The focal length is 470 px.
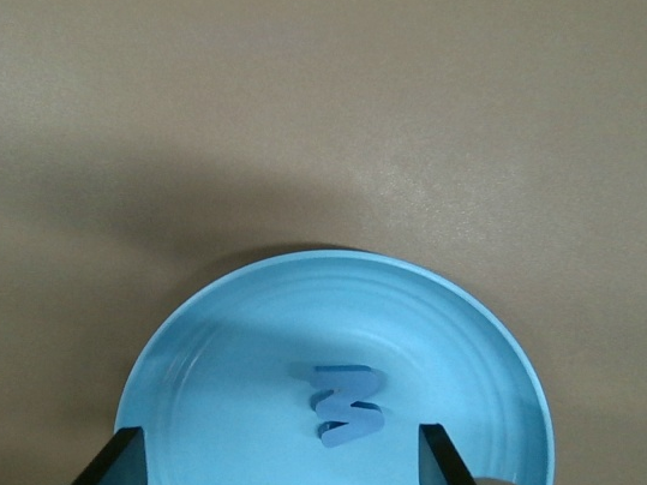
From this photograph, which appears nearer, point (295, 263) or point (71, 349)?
point (295, 263)

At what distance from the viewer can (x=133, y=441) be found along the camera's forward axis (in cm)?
13.5

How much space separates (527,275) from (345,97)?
11.9cm

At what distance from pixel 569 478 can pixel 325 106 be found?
0.219 metres

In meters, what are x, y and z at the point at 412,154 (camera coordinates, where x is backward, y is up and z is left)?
(-0.216, 0.040, -0.041)

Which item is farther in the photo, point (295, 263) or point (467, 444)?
point (467, 444)

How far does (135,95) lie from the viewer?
0.697 ft

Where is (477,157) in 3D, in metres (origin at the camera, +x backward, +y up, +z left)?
(-0.217, 0.039, -0.071)

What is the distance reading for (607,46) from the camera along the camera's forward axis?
0.213 m

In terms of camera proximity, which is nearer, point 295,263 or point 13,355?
point 295,263

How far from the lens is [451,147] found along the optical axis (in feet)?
0.710

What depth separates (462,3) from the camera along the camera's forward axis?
21.1cm

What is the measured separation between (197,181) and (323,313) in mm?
85

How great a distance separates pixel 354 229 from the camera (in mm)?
219

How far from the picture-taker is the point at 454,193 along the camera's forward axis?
21.8 cm

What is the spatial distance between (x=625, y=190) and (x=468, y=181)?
7.4 centimetres

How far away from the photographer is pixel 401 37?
21.2 centimetres

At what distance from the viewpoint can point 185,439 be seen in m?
0.219

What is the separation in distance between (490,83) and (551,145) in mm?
40

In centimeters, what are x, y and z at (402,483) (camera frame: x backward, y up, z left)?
(-22.5, -11.9, -3.9)

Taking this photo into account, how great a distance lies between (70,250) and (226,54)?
117mm
